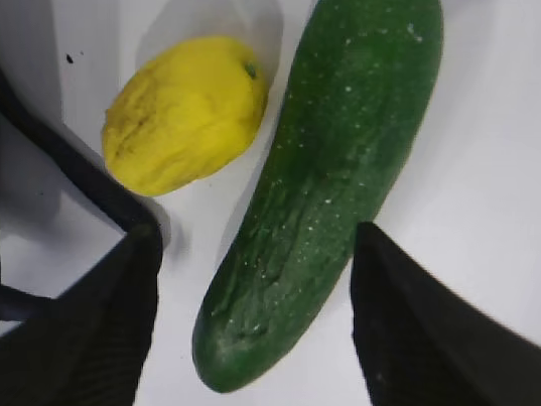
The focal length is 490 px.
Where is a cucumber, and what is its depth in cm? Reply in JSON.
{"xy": [368, 56], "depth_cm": 16.3}
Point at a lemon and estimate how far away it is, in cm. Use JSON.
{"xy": [186, 115], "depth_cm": 19.5}
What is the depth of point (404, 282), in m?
0.09
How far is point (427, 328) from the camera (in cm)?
7.6
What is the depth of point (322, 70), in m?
0.17
